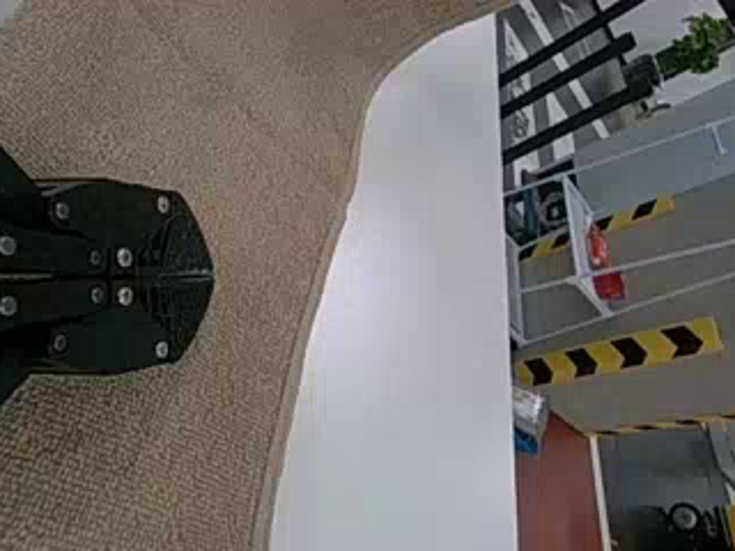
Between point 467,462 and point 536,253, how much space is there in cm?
227.2

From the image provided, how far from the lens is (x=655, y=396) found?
84.21 inches

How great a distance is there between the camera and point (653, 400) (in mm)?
2181

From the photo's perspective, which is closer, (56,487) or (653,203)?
(56,487)

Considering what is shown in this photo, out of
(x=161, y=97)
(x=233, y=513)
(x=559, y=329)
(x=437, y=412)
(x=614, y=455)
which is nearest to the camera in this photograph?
(x=233, y=513)

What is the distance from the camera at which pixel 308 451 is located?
22.8 centimetres

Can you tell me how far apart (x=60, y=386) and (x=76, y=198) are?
0.206ft

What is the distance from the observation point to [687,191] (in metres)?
2.08

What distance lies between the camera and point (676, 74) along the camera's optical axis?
837.0 cm

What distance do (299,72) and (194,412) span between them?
0.20 m

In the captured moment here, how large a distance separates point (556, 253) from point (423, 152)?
6.966 feet

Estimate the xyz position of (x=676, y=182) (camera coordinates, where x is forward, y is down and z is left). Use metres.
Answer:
(2.151, -0.411, -1.363)

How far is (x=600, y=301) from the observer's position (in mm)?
1893

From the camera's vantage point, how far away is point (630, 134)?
245.0cm

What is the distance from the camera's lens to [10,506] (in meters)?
0.14

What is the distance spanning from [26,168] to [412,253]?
229mm

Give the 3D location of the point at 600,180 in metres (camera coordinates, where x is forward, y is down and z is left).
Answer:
(2.423, -0.471, -1.150)

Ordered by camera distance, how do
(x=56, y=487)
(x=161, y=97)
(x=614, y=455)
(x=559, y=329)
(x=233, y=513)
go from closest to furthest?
(x=56, y=487) < (x=233, y=513) < (x=161, y=97) < (x=559, y=329) < (x=614, y=455)

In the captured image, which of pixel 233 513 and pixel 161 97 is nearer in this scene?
pixel 233 513

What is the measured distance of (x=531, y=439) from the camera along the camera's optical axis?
1951 millimetres

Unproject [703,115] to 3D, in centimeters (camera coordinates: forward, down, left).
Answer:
(222.6, -73.2, -154.2)

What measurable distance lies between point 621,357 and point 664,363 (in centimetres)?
17.1

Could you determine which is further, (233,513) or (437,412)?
(437,412)
